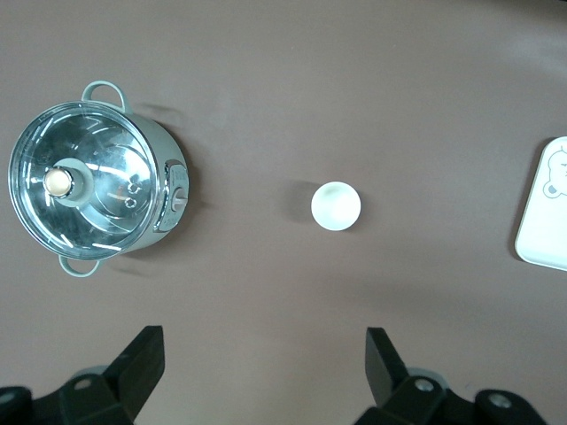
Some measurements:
<question>The pot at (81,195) — how much sideways and how much up or down to line up in centimetres?</question>
<answer>28.3 centimeters to the left; 6.4 centimeters up</answer>
<question>How far does the hand have to reach forward to get level with the pot in centimetres?</question>
<answer>roughly 33.0 centimeters</answer>
